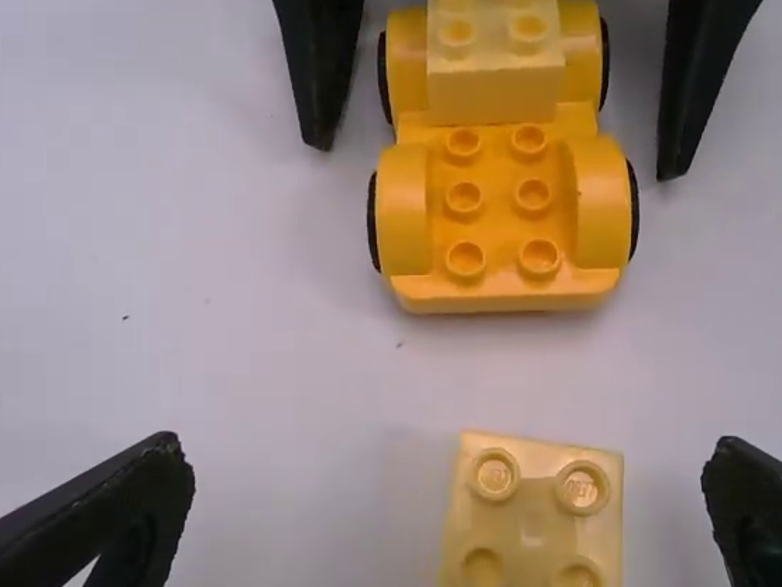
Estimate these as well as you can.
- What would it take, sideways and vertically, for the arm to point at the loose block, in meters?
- right 0.017 m; down 0.015 m
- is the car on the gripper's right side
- yes
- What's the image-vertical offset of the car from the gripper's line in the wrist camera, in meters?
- up 0.025 m
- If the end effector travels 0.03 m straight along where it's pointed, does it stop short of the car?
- yes
